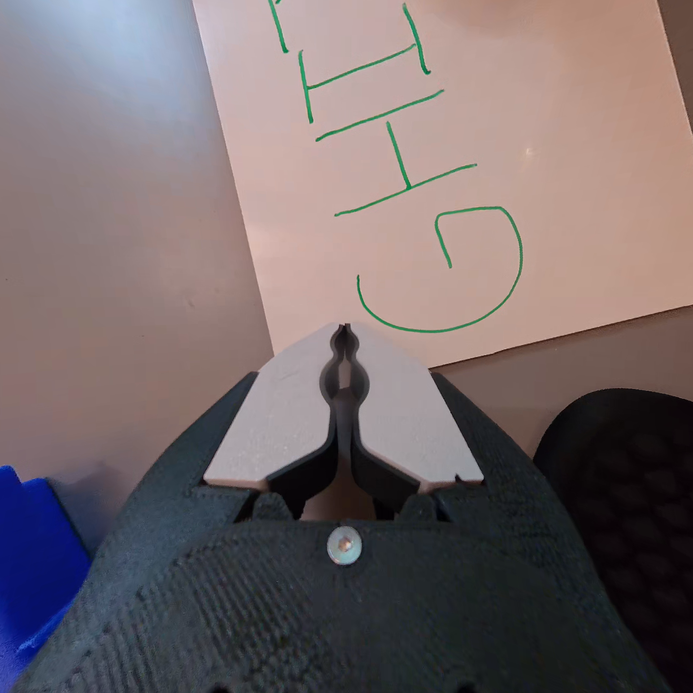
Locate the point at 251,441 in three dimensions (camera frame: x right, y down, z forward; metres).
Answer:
(-0.024, 0.024, 0.073)

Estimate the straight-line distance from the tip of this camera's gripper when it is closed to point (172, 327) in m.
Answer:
0.089

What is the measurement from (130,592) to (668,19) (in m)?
0.303

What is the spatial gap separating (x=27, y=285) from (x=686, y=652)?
1.165 ft

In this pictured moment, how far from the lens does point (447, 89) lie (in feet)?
0.490

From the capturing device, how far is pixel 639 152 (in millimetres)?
148

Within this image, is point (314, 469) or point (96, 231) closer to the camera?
point (314, 469)

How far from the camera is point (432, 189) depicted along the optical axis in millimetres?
149

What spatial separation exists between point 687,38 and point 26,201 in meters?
0.351

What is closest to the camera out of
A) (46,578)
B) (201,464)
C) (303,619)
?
(303,619)

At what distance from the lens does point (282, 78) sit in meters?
0.150

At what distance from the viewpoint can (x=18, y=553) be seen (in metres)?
0.112

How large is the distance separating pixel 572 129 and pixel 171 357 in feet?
0.775

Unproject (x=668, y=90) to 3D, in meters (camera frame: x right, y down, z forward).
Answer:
(0.164, -0.131, 0.148)

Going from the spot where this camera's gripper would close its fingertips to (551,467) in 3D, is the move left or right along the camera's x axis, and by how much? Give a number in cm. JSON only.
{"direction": "right", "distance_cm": 9.7}

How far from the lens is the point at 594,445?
0.433 feet

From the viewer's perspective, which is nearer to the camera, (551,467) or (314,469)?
(314,469)

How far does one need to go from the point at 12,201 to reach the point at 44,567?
17.5 cm

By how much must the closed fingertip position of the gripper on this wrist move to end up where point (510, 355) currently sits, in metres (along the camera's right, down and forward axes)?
(0.084, 0.013, 0.004)

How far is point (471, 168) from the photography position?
0.149 m

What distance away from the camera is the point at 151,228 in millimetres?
150

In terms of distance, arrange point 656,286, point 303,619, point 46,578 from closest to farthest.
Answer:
point 303,619
point 46,578
point 656,286

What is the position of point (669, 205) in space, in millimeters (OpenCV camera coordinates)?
(164, -72, 148)

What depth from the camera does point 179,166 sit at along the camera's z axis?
15.1 centimetres

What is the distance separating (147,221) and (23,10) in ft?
0.423

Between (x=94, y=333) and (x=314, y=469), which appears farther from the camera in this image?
(x=94, y=333)

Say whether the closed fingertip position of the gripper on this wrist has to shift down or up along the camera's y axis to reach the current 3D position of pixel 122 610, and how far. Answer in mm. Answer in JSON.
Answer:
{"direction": "down", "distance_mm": 47}
